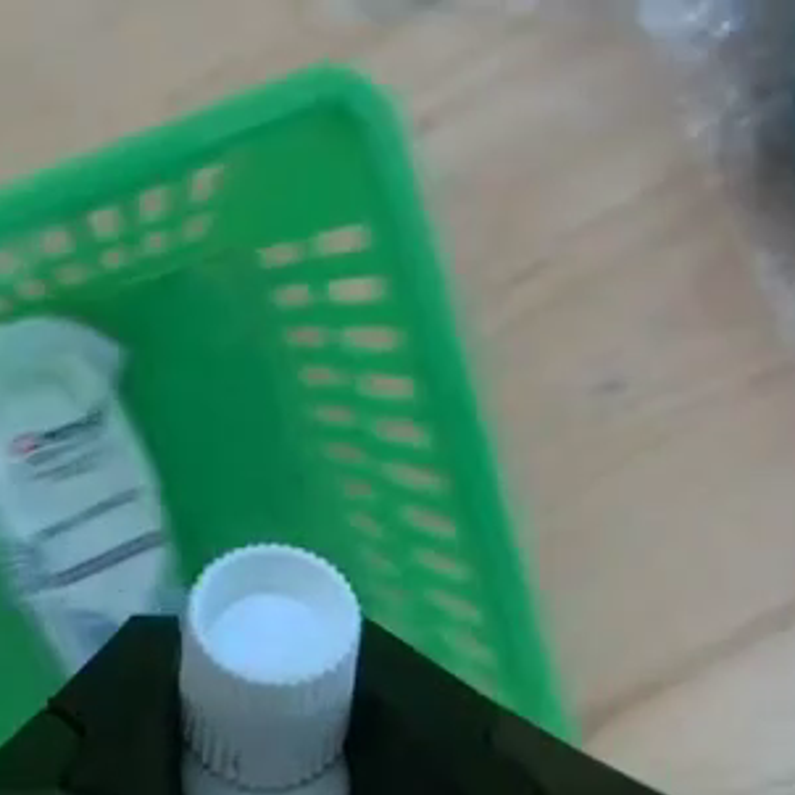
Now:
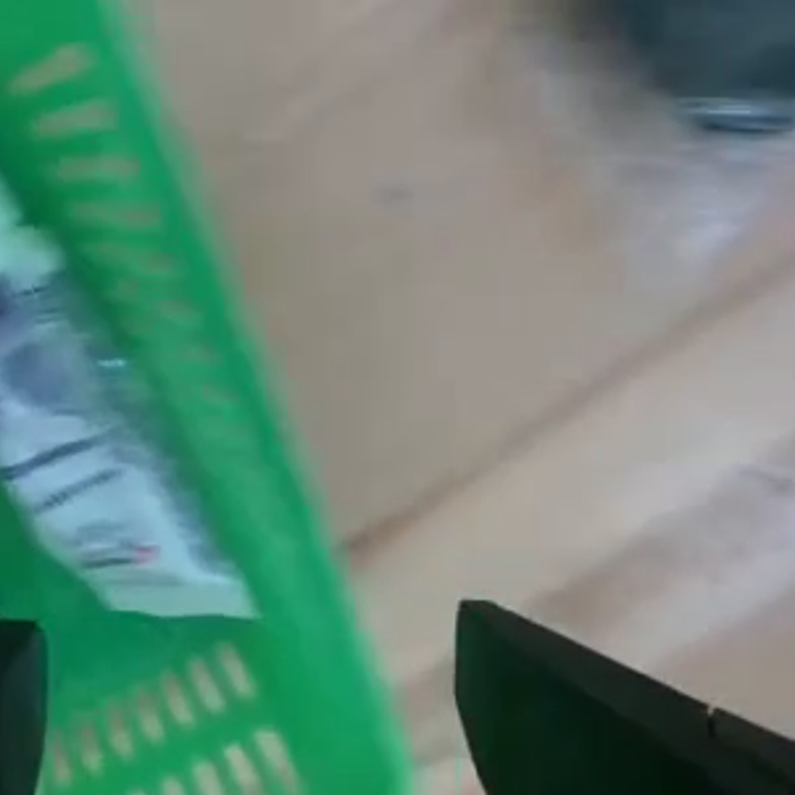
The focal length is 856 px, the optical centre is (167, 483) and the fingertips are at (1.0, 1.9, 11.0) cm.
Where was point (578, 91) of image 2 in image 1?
out of view
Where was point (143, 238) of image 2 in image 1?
[390, 403]
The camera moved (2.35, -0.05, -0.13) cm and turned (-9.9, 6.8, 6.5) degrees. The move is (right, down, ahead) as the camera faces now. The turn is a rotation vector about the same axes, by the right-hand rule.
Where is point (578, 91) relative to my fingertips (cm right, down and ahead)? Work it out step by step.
In image 1: out of view, so can't triangulate
Depth ≈ 16.5 cm
Right of the camera = (x - centre x) × depth / focal length = (578 - 167) × 16.5 / 856 = 7.9 cm
Down from the camera = (y - centre y) × depth / focal length = (91 - 483) × 16.5 / 856 = -7.6 cm
From the fingertips = (right, down, depth) - fingertips = (7.9, -7.6, 16.5) - (1.0, 1.9, 11.0) = (6.9, -9.5, 5.5) cm
Would closing now pinch that exact spot? no
